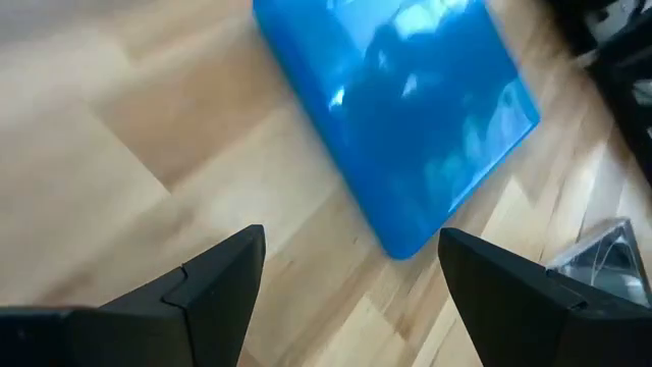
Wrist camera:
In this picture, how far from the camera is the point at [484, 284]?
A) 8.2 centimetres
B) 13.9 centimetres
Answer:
A)
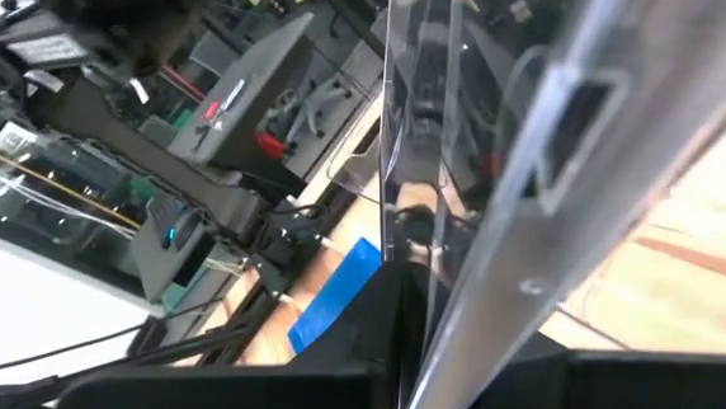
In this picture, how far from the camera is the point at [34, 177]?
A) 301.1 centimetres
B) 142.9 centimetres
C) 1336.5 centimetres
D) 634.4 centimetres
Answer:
A)
